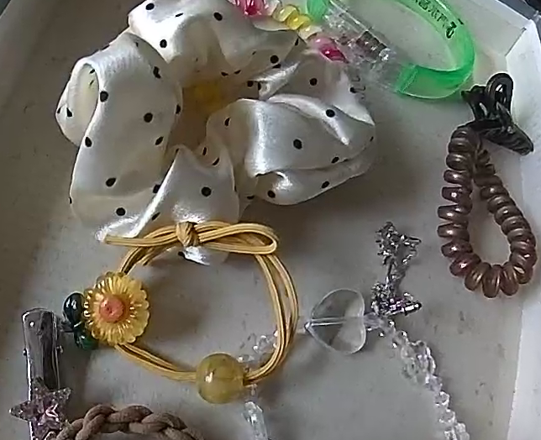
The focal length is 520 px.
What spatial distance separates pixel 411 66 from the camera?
191 mm

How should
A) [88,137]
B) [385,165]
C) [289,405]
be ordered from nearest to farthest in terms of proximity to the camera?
[88,137] < [289,405] < [385,165]

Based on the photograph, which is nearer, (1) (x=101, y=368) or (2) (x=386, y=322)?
(1) (x=101, y=368)

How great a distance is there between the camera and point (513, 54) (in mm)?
240

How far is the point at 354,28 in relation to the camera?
0.633 feet

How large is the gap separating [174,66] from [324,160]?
4.8cm

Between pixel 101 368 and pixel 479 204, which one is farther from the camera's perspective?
pixel 479 204

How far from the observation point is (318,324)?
151 millimetres

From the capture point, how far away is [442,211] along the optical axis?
174 mm

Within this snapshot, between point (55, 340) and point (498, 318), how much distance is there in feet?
0.494

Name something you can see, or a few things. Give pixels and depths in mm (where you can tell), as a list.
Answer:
- bronze spiral coil tie (485, 219)
- translucent green plastic bangle (396, 26)
- sunflower charm (116, 310): 126 mm
- cream polka-dot satin scrunchie (207, 127): 144 mm

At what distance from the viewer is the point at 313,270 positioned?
16.0 centimetres

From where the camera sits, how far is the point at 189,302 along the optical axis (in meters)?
0.145

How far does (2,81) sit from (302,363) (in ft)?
0.432

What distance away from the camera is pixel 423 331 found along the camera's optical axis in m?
0.164

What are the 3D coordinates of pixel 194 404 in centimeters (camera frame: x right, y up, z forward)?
(-2.0, -5.0, 13.4)

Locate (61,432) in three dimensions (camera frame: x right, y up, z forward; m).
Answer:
(-0.051, -0.053, 0.114)

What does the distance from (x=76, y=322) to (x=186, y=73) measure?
0.248 ft
